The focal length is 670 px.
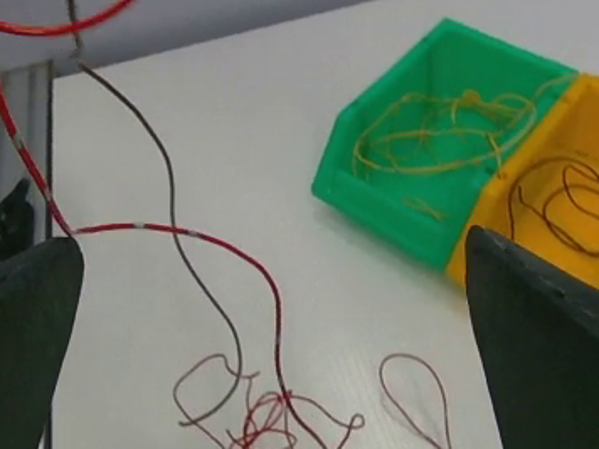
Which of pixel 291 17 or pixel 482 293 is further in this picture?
pixel 291 17

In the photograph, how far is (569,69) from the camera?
1.565 feet

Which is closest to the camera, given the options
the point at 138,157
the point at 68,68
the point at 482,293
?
the point at 482,293

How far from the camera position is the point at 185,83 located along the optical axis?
0.630 metres

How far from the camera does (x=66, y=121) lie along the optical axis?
0.618m

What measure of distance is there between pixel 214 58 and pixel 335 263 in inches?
10.55

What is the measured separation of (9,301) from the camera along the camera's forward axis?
4.41 inches

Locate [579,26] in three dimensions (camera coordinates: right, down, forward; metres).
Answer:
(0.268, -0.190, 0.620)

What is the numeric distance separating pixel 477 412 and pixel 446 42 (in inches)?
10.99

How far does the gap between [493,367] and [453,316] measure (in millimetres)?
342

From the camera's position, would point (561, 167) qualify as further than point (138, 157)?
No

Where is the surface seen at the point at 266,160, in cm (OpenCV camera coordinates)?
(-2.8, -5.5, 56.3)

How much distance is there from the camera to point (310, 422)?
17.04 inches

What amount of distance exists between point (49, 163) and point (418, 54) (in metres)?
0.333

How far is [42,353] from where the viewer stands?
127mm

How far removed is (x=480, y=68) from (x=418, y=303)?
19.5cm

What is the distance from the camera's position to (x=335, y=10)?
2.192ft

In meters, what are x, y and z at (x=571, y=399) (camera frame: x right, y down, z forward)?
(0.038, 0.024, 0.095)

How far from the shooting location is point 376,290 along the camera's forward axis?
1.583 feet

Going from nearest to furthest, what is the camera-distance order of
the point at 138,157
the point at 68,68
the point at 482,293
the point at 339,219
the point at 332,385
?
the point at 482,293 → the point at 332,385 → the point at 339,219 → the point at 138,157 → the point at 68,68

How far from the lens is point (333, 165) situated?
0.491 m

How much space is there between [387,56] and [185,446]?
387 mm

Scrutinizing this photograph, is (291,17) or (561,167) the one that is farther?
(291,17)
